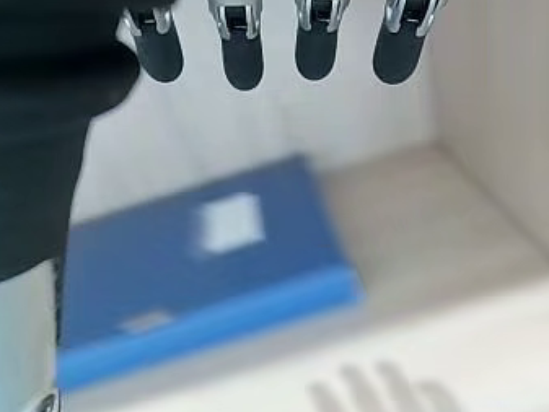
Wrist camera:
1. Which has the lower depth value, the surface at <98, 103> or the surface at <316, 160>?
The surface at <98, 103>
2. Which has the lower depth value, the surface at <305, 7> or the surface at <484, 337>?
The surface at <305, 7>
3. Which has the lower depth value, the surface at <368, 357> or the surface at <373, 131>?
The surface at <368, 357>
4. Where along the depth axis is the surface at <525, 258>, counting from the camera?
Approximately 35.5 cm
5. Measure how far the surface at <305, 7> and the surface at <368, 357> are from each other.
Approximately 22.7 cm
6. how far between the surface at <316, 160> and the surface at <484, 337>
Approximately 25.2 cm
